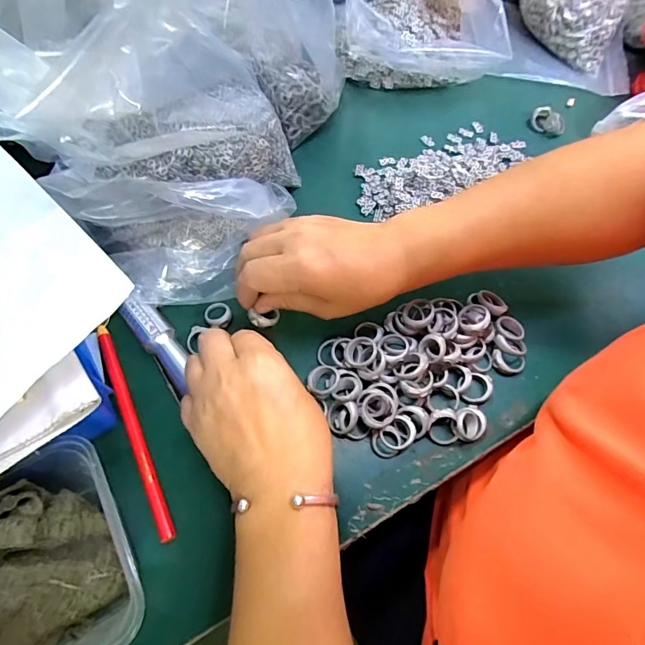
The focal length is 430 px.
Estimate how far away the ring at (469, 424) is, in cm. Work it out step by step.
Edges: (469, 406), (469, 442)
Actual span parallel to the image plane: about 2.5 cm
Span in pixels = 442 - 406 = 36 px
Depth = focal length * actual span / span in pixels = 430 * 2.5 / 36 = 29.9 cm
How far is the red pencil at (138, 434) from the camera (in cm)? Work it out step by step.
Edges: (101, 325), (169, 541)
Actual span parallel to the image plane: about 15.5 cm
Span in pixels = sqrt((169 - 101)^2 + (541 - 325)^2) = 226 px
Depth = focal length * actual span / span in pixels = 430 * 15.5 / 226 = 29.5 cm
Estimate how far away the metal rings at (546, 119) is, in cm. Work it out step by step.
Edges: (529, 121), (564, 121)
Actual span parallel to the image plane: about 3.5 cm
Span in pixels = 564 - 529 = 35 px
Depth = focal length * actual span / span in pixels = 430 * 3.5 / 35 = 43.0 cm
